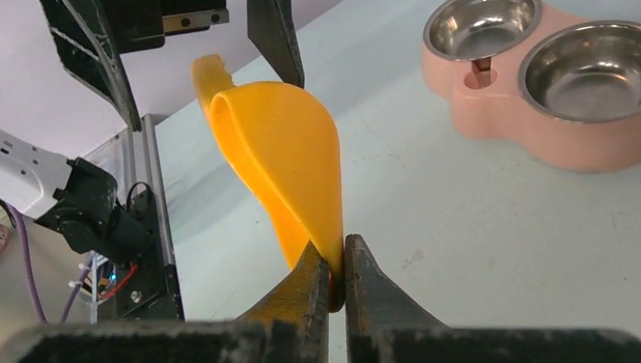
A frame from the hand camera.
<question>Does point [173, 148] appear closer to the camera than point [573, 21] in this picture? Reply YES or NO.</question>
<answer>NO</answer>
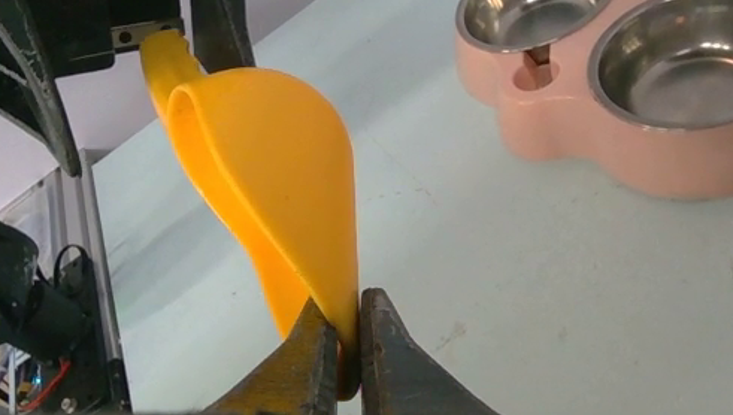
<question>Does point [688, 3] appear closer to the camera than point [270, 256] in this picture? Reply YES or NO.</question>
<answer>NO</answer>
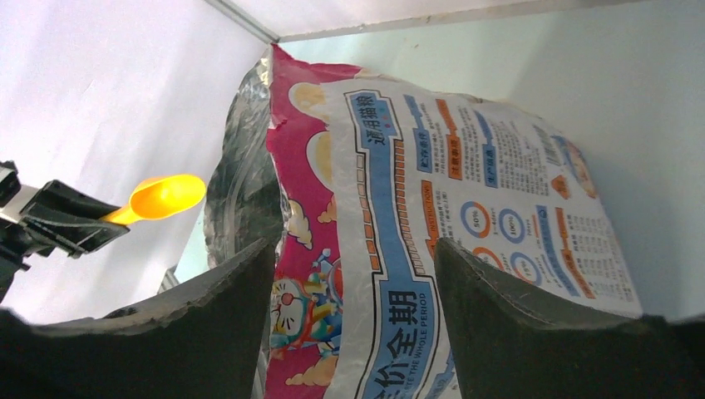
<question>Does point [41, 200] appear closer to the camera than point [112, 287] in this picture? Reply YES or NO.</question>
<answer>YES</answer>
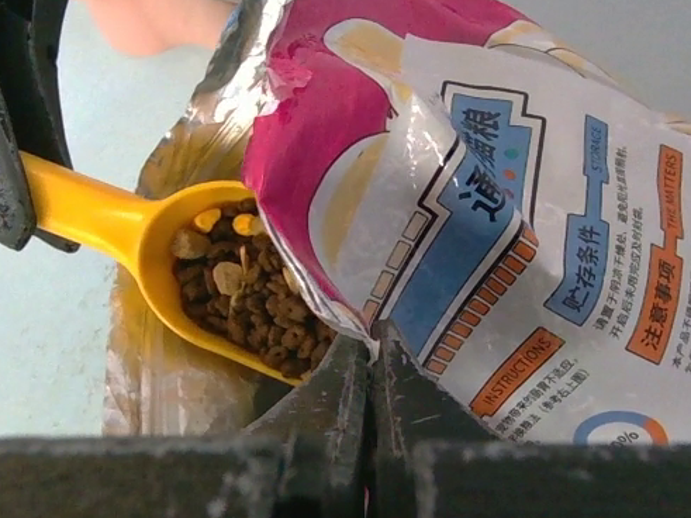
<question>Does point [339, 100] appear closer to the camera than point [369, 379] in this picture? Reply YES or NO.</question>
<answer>NO</answer>
